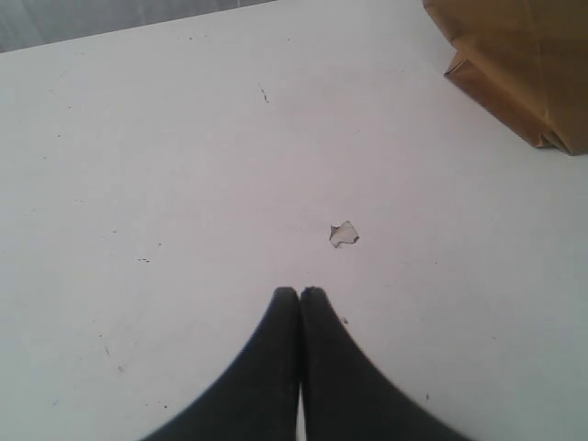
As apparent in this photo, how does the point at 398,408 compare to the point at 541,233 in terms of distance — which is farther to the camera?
the point at 541,233

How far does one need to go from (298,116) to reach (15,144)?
0.957ft

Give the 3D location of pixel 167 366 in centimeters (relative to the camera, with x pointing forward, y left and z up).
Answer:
(26.4, 7.2, -9.6)

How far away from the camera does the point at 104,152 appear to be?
442mm

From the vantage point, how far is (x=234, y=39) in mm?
618

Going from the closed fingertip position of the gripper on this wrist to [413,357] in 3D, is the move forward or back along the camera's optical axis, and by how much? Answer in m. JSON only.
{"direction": "forward", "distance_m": 0.134}

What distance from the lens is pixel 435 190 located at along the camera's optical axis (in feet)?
1.17

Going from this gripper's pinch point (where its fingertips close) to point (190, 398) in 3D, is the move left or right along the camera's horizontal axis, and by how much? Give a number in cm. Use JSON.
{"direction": "left", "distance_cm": 5.7}

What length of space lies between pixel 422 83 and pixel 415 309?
287 mm

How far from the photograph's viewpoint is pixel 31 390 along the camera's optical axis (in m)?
0.26

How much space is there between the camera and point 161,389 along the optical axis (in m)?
0.25

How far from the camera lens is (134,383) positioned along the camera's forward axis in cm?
25.8

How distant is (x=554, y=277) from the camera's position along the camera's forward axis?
0.941ft

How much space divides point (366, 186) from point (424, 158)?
62 mm

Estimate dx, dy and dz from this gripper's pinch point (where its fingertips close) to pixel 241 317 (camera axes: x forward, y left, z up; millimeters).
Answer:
(165, 34, -42)

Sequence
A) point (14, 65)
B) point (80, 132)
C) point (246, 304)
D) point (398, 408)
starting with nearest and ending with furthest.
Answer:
point (398, 408), point (246, 304), point (80, 132), point (14, 65)

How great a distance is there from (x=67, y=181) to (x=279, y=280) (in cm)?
23.3

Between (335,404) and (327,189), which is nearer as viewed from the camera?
(335,404)

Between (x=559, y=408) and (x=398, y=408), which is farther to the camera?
(x=559, y=408)

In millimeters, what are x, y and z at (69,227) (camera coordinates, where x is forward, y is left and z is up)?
(364, 178, -22)

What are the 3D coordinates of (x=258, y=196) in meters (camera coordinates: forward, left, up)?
(0.371, 0.028, 0.003)

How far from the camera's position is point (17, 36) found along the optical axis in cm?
70.1

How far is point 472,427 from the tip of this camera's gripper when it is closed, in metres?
0.16

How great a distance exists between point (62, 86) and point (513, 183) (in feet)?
1.69

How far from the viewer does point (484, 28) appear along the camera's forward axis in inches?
14.13

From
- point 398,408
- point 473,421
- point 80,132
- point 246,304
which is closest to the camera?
point 398,408

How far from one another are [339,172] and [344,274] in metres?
0.11
